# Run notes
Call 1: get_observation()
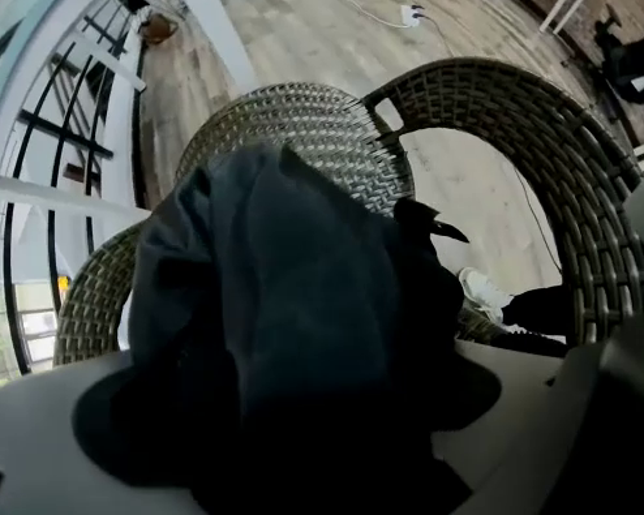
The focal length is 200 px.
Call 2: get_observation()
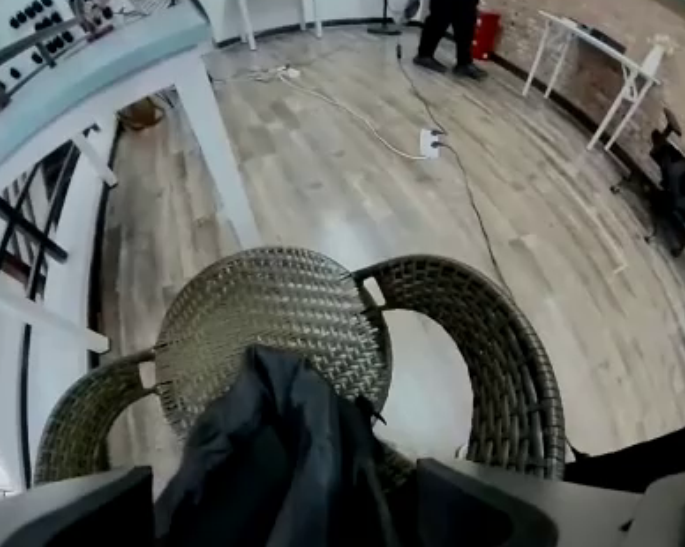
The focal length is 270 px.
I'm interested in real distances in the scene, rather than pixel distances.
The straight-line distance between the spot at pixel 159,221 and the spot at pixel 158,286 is 37 centimetres.
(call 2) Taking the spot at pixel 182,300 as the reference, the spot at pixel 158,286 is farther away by 43 centimetres.
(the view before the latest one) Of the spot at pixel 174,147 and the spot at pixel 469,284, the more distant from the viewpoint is the spot at pixel 174,147.
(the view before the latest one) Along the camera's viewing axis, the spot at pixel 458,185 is 62 centimetres out.
